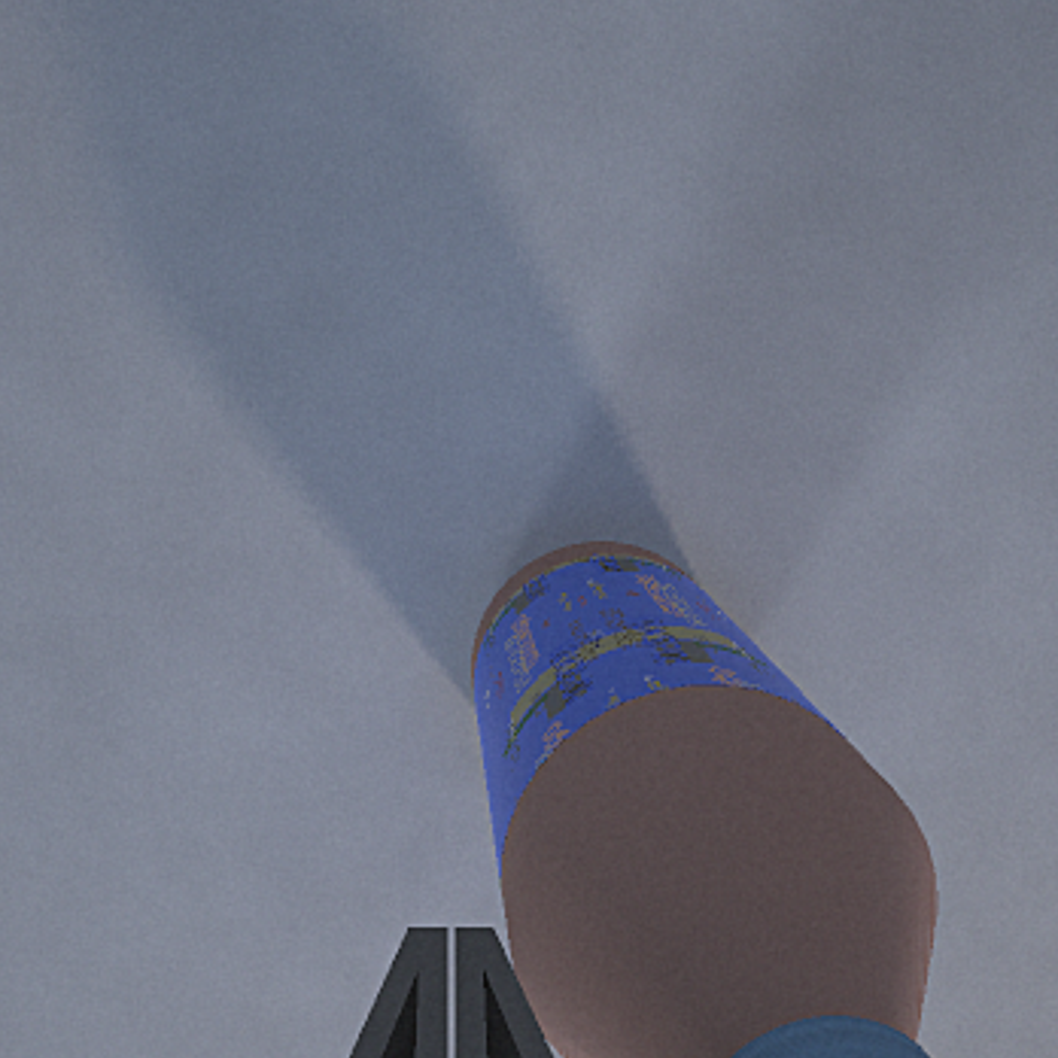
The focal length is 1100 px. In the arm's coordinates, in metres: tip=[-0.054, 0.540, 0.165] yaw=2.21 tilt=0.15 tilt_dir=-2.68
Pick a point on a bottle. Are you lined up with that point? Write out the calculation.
Bottle: pixel (728, 931)
Spot straight below the gripper: (433, 606)
Offset right in the picture ≈ 0.035 m
Offset up in the picture ≈ 0.000 m
Picture right, in the arm's axes = (cos(yaw), sin(yaw)) = (cos(2.21), sin(2.21)) = (-0.597, 0.803)
Picture up, in the arm's axes = (-sin(yaw), cos(yaw)) = (-0.803, -0.597)
Move = offset right · picture right + offset up · picture up = 0.035 · (-0.597, 0.803) + 0.000 · (-0.803, -0.597) = (-0.021, 0.028) m
Target = tip + move = (-0.054, 0.540) + (-0.021, 0.028) = (-0.075, 0.568) m
Length of the move = √((-0.021)² + 0.028²) = 0.035 m
Lined up (within 0.02 m)? 0.035 ≥ 0.02, so no
